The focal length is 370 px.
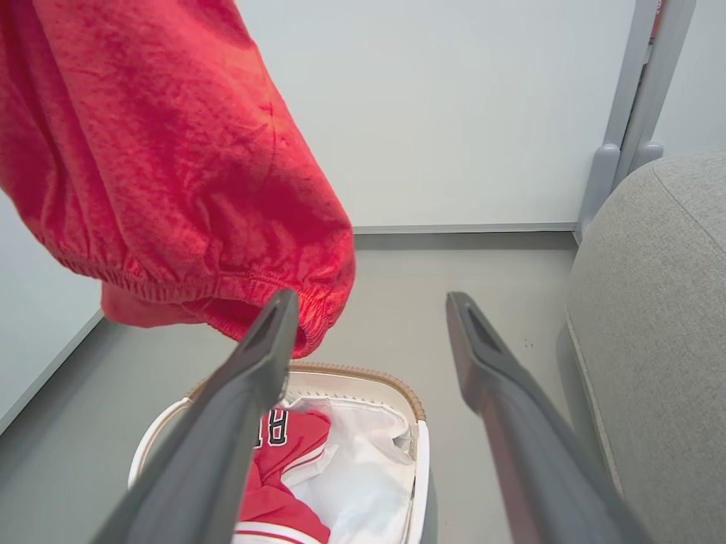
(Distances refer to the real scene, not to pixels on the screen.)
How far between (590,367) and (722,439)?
0.199 metres

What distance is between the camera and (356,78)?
623 mm

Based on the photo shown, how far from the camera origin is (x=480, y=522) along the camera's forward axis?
440 mm

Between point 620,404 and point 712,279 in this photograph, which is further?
point 620,404

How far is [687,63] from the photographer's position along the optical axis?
0.535 m

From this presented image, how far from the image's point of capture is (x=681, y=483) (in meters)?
0.254

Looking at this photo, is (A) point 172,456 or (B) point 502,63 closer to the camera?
(A) point 172,456

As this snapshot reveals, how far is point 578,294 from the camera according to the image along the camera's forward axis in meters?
0.466

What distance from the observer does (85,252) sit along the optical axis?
138mm

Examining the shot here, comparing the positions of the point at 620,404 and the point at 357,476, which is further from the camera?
the point at 357,476

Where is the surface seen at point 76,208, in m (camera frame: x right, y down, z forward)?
(-0.106, -0.024, 0.134)

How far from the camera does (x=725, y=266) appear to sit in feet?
0.879

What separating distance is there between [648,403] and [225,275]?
1.128 ft

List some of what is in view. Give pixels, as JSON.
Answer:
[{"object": "hanging red garment", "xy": [162, 150]}]

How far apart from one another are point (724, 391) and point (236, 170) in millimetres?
319

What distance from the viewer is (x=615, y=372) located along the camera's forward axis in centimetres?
35.9

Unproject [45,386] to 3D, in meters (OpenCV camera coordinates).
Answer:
(-0.617, 0.223, 0.697)

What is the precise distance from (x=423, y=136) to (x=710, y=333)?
0.521m
